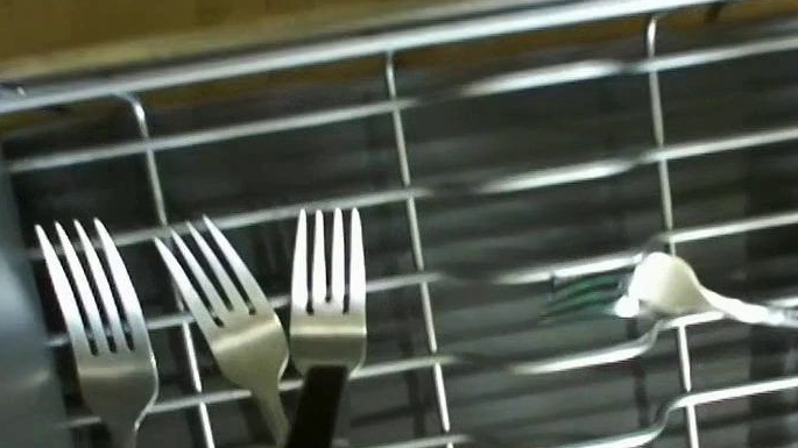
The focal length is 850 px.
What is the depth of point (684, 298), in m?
0.306
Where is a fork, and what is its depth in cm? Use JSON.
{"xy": [108, 329], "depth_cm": 29.7}
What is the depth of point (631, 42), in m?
0.301
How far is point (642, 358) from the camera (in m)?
0.322
